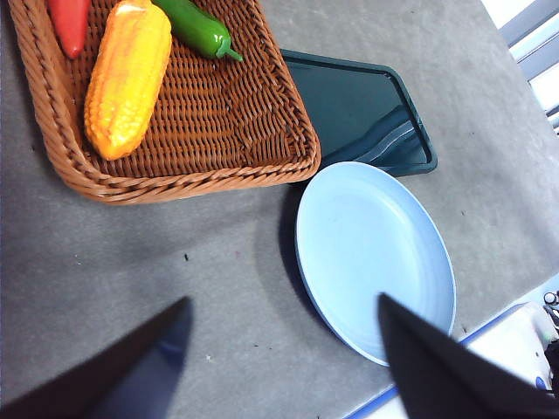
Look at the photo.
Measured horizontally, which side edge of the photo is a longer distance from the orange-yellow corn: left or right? right
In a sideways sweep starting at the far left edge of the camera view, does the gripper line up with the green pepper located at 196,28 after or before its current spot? before
